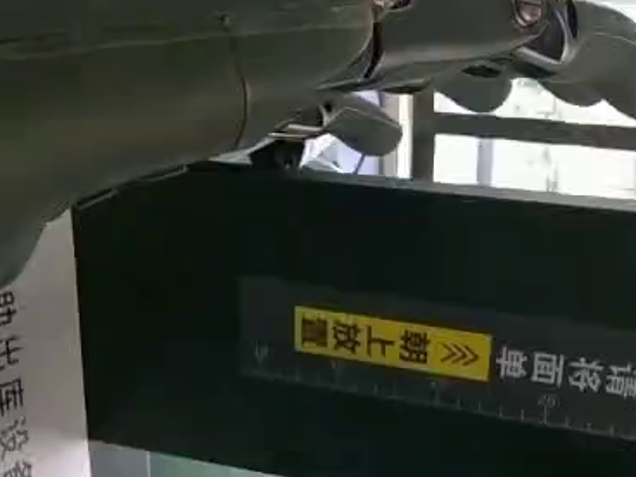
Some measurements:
Operator: Report the depth value at pixel (4, 318). (Unit: meters)
Robot: 0.344
Operator: distance pixel (332, 322) and pixel (282, 206)
(Unit: meters)
Robot: 0.053
Operator: Relative to the camera, is pixel (605, 432) nearer than pixel (37, 408)?
Robot: yep
